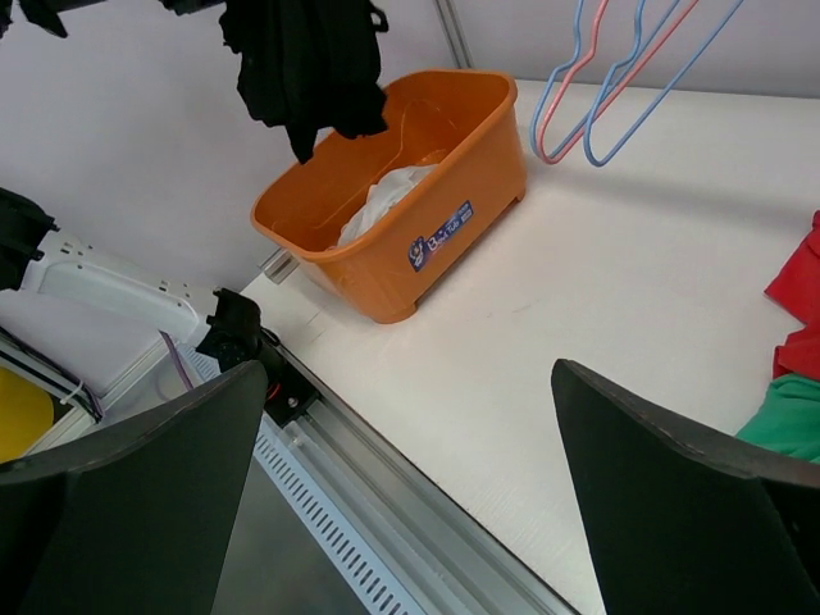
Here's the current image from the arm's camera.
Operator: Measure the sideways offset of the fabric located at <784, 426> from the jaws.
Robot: 29.3 cm right
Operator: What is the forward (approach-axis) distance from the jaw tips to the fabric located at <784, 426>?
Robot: 9.7 cm
